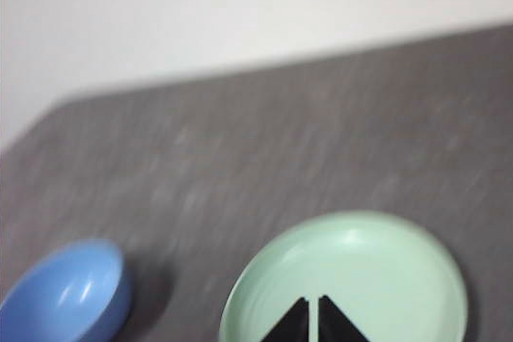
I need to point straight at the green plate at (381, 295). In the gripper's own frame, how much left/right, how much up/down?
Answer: Right by 6.0 cm, down by 13.5 cm.
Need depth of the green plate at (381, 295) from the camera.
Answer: Roughly 37.6 cm.
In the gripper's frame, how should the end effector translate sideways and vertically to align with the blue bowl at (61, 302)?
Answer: Left by 26.6 cm, down by 19.2 cm.
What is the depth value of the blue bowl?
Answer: Roughly 46.5 cm.
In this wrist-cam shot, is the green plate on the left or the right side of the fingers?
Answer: Right.
